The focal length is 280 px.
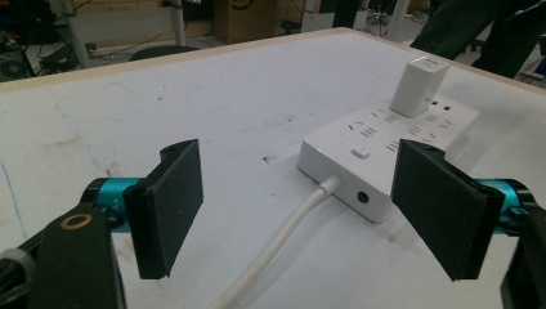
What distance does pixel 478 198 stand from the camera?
67 mm

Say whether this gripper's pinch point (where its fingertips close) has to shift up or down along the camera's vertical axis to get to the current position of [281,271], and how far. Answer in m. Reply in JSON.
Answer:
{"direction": "down", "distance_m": 0.063}

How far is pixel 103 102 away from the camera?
301mm

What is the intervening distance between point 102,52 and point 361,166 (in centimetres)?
228.1

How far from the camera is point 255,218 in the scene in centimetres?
20.0

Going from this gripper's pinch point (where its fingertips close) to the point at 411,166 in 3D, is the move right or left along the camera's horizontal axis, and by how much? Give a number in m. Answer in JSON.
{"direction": "right", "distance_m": 0.039}

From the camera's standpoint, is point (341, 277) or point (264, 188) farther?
point (264, 188)

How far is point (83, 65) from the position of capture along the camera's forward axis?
145.7cm

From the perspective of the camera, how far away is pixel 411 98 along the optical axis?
0.900 ft

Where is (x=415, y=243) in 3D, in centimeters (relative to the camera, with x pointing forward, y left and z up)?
(19.6, -10.0, -6.3)

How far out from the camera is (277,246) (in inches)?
6.81

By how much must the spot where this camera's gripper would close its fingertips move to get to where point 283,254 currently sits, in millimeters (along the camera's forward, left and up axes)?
(65, 3, -56)

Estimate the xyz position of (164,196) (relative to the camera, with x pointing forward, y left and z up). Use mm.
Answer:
(75, 29, -11)

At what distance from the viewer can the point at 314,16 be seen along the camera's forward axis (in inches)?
87.62

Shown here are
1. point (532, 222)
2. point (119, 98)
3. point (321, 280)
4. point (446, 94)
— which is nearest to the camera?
point (532, 222)

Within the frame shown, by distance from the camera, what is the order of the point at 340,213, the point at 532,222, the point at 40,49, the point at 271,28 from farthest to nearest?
the point at 271,28 > the point at 40,49 > the point at 340,213 > the point at 532,222

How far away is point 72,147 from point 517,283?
0.951ft

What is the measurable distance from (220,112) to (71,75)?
0.20m

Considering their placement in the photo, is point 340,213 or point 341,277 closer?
point 341,277

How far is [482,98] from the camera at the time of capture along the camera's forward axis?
1.392 ft

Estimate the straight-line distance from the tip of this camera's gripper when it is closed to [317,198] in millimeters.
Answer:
93

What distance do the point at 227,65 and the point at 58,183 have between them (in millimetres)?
282

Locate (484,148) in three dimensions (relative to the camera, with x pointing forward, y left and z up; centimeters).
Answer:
(30.9, -23.6, 0.7)

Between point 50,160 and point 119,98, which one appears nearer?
point 50,160

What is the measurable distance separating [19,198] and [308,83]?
33.4 centimetres

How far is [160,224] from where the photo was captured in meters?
0.07

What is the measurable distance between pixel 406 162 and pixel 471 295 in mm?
129
